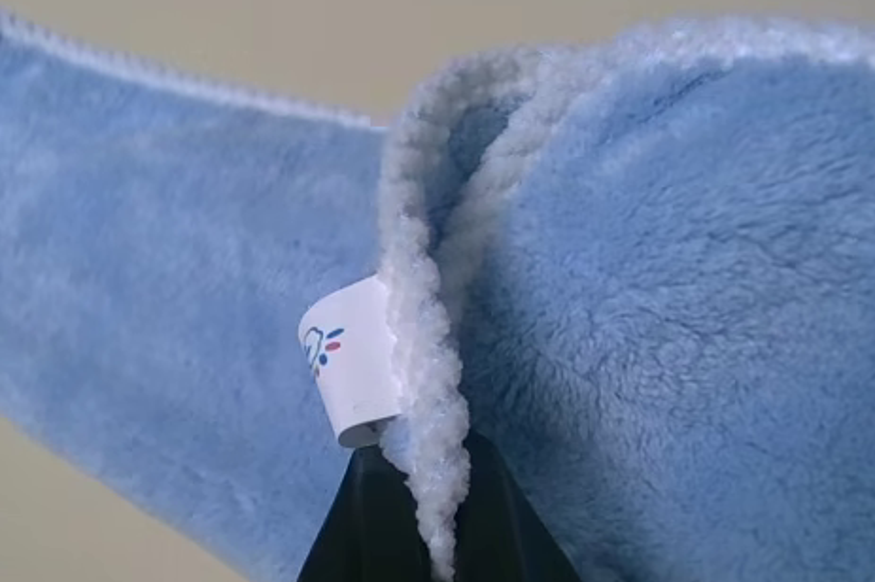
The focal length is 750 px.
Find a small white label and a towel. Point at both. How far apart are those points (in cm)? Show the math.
Small white label: pixel (346, 341), depth ≈ 13.3 cm
Towel: pixel (669, 252), depth ≈ 15.2 cm
Difference across the image ≈ 6.9 cm
Depth difference = 15.2 - 13.3 = 1.9 cm
Distance = sqrt(difference across the image^2 + depth difference^2) = sqrt(6.9^2 + 1.9^2) = 7.2 cm
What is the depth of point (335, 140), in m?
0.210
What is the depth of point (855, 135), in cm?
14.9
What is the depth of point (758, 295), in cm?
14.4
